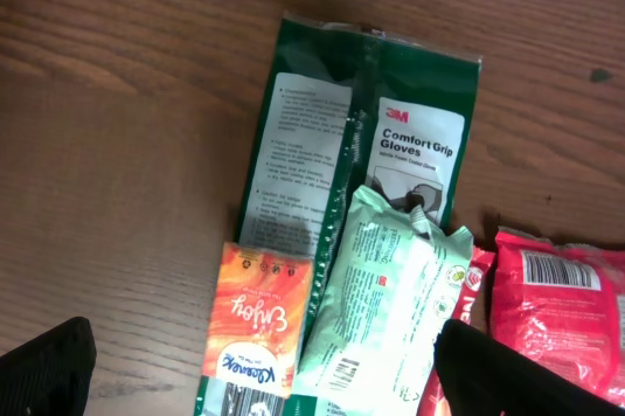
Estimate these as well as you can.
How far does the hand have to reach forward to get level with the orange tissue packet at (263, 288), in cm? 9.3
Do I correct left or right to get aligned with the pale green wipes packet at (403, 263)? right
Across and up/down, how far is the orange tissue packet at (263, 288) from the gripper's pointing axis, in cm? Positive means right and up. [0.1, -5.7]
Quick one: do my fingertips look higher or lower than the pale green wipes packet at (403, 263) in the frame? Lower
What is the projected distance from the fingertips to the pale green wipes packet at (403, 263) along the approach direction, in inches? 4.2
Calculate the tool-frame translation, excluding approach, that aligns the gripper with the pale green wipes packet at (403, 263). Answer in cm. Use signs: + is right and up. [8.0, -5.1]
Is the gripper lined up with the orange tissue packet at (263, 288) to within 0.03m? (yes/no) No
